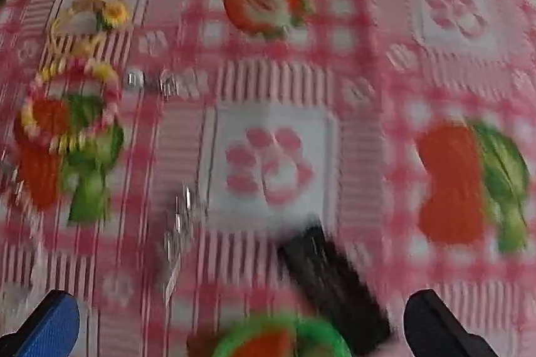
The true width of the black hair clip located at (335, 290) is 3 cm.
